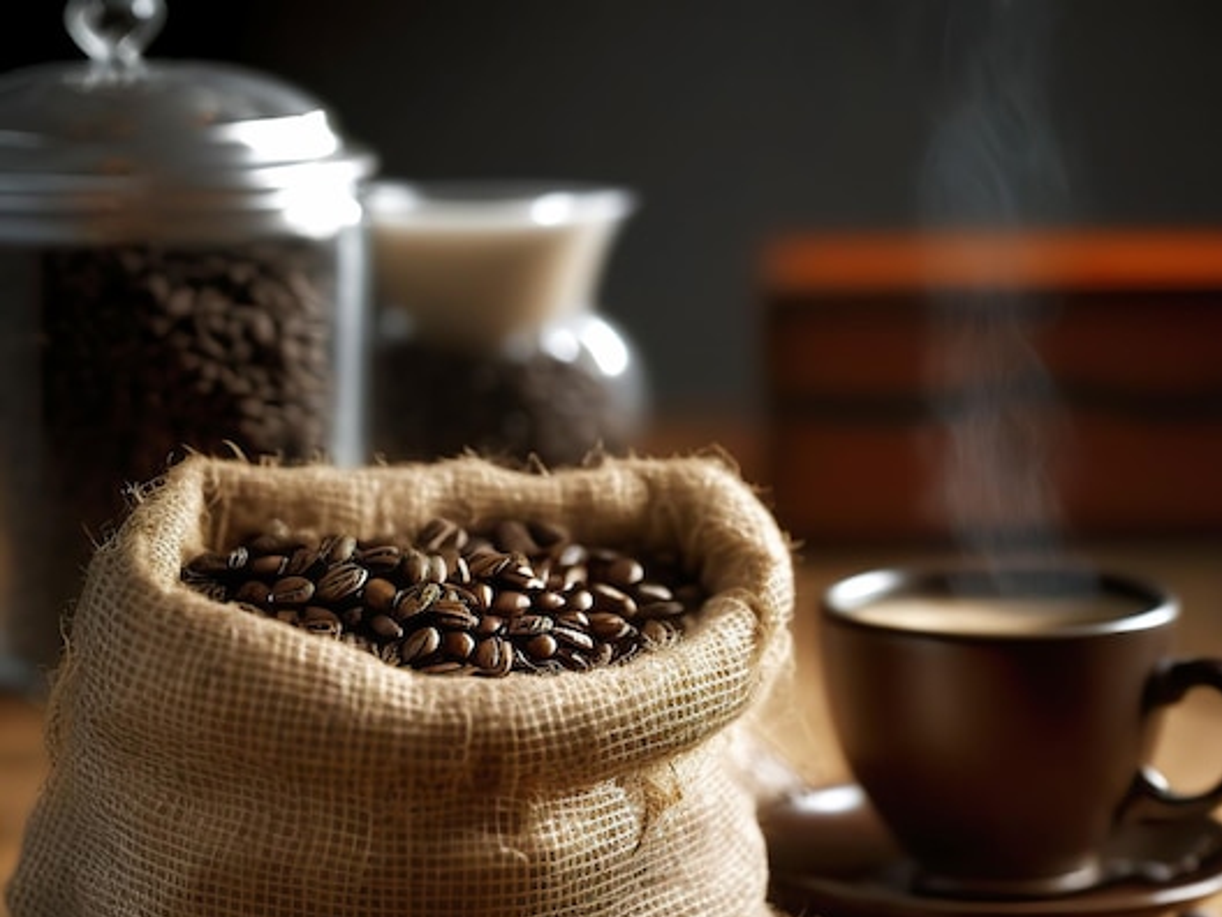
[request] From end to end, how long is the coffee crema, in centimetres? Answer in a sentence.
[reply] The actual length of the coffee crema is close to 7.4 cm.
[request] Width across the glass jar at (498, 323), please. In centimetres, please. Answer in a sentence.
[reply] The breadth of the glass jar at (498, 323) is about 9.5 cm.
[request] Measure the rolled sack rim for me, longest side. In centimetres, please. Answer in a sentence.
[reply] The true length of the rolled sack rim, not its pixel size, is 15.3 cm.
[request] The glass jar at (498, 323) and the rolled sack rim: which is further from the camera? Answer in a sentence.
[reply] Of the glass jar at (498, 323) and the rolled sack rim, the one with the larger depth is the glass jar.
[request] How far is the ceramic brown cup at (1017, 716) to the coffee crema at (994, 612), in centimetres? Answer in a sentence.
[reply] As the crow flies, the ceramic brown cup at (1017, 716) to the coffee crema at (994, 612) is 6.2 cm.
